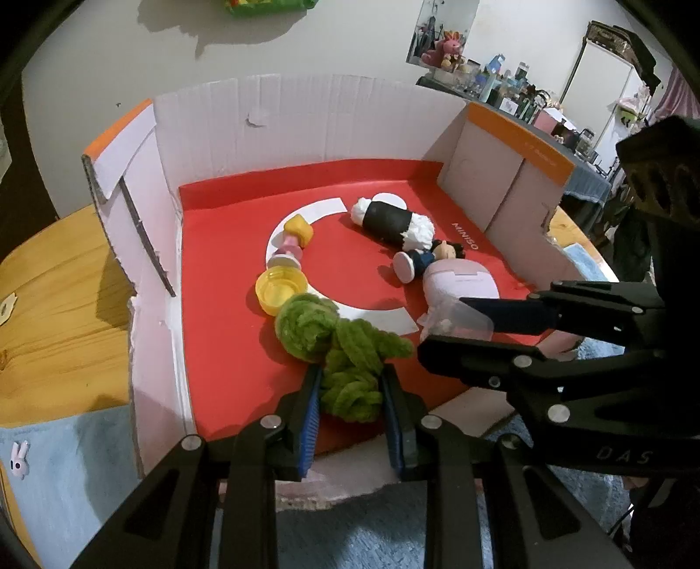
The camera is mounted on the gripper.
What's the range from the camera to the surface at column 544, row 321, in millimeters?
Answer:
about 110 mm
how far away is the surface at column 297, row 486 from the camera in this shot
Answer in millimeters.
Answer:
about 78 mm
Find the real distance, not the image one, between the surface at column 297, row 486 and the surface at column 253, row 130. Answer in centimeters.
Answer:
about 21.8 cm
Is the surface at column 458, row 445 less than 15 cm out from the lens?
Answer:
yes
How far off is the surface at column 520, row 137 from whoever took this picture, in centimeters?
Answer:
about 15.9 cm
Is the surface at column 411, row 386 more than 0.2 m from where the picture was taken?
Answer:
no
